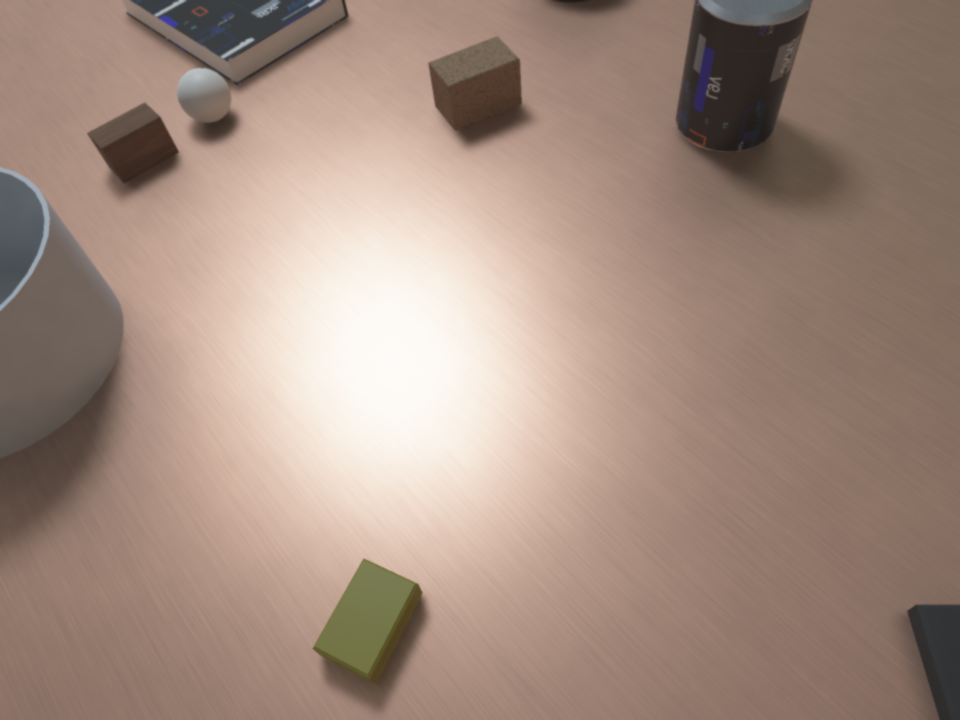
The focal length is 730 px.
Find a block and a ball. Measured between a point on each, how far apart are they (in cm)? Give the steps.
Block: at (133, 142), depth: about 57.6 cm
Ball: at (204, 95), depth: about 59.4 cm
Difference in the image plane: about 6.6 cm
Depth difference = 59.4 - 57.6 = 1.8 cm
Total distance = sqrt(difference in the image plane^2 + depth difference^2) = sqrt(6.6^2 + 1.8^2) = 6.8 cm
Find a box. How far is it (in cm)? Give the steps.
Position in the image: (476, 82)
Opposite edges: (434, 99), (519, 66)
Size in pixels = sqrt((519 - 434)^2 + (99 - 66)^2) = 91 px
True size: about 7.2 cm
Depth = focal length * true size / size in pixels = 730 * 7.2 / 91 = 57.8 cm
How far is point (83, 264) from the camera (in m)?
0.465
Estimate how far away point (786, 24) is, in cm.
46.5
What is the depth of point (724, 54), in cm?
48.6
